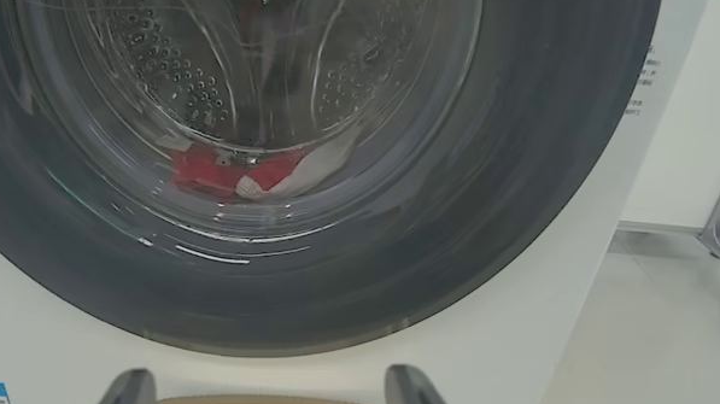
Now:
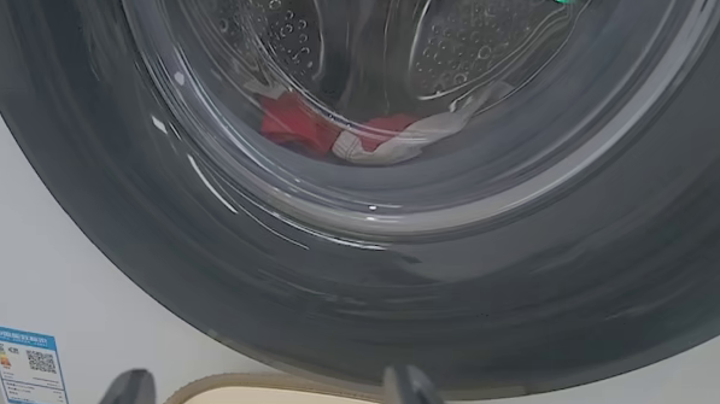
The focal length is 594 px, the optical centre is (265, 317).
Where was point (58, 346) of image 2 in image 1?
[8, 392]
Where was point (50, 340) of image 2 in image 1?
[0, 387]
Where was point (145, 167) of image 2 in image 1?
[72, 219]
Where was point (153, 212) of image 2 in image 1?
[84, 259]
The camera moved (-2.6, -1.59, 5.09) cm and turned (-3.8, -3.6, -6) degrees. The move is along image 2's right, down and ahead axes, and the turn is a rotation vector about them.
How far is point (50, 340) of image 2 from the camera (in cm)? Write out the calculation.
In image 1: (0, 387)
Lens distortion: small
Corrected for the turn = (0, 387) rotated by (3.8, 3.6, 6) degrees = (41, 321)
Parallax in y = 321 - 340 = -19 px
Pixels from centre = 321 - 317 = 4 px
Depth = (focal length * move down - pixels from centre * move ahead) / parallax = (594 * (-1.59) - 4 * 5.09) / (-19) = (-944.46 - 20.36) / (-19) = -964.82 / (-19) = 50.8 cm
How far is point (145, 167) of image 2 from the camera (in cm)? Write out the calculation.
In image 1: (72, 219)
Lens distortion: small
Corrected for the turn = (72, 219) rotated by (3.8, 3.6, 6) degrees = (123, 162)
Parallax in x = 123 - 145 = -22 px
Pixels from centre = 123 - 265 = -142 px
Depth = (focal length * move right - pixels from centre * move ahead) / parallax = (594 * (-2.6) - (-142) * 5.09) / (-22) = (-1544.4 - (-722.78)) / (-22) = -821.62 / (-22) = 37.3 cm
